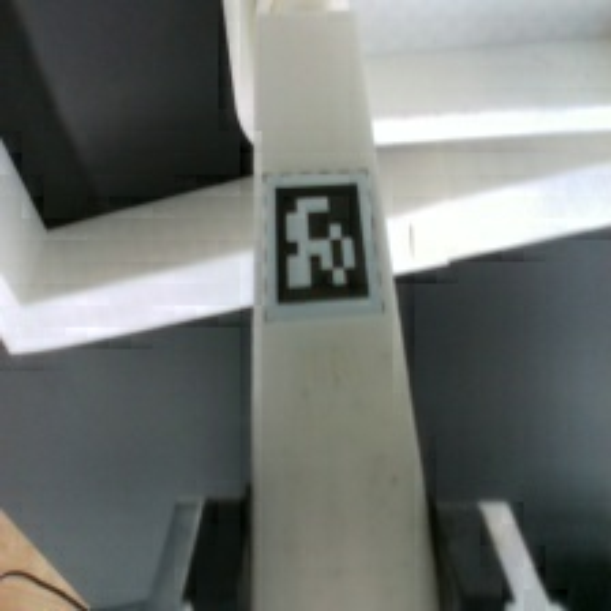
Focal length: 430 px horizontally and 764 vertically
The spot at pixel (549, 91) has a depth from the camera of 17.6 centimeters.
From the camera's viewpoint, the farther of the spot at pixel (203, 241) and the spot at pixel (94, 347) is the spot at pixel (94, 347).
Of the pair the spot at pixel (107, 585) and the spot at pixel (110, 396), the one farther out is the spot at pixel (107, 585).
